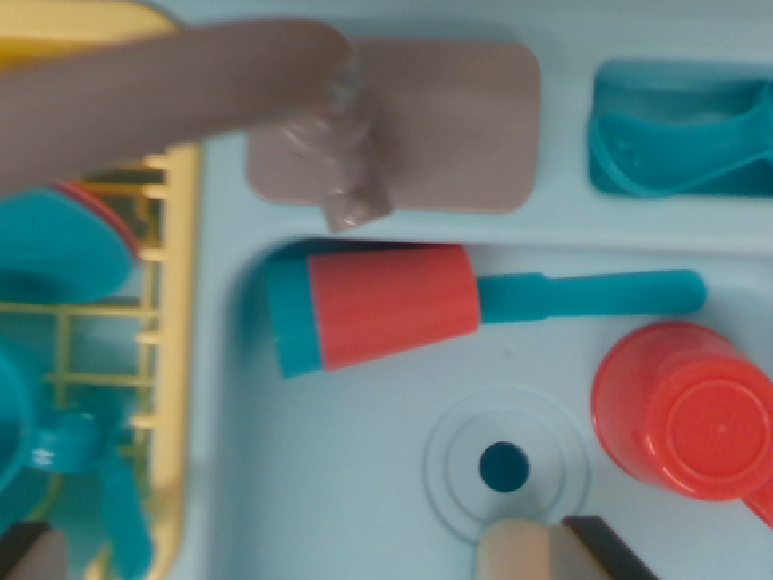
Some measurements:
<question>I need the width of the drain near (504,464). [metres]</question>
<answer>0.057 m.</answer>
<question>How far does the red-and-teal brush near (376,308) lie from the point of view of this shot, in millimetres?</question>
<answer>318 mm.</answer>
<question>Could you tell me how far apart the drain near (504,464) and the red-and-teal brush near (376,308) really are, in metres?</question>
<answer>0.087 m.</answer>
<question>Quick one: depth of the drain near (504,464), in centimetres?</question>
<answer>35.6 cm.</answer>
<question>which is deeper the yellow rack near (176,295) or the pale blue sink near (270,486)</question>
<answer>The pale blue sink.</answer>
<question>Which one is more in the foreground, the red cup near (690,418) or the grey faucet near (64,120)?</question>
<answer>The grey faucet.</answer>
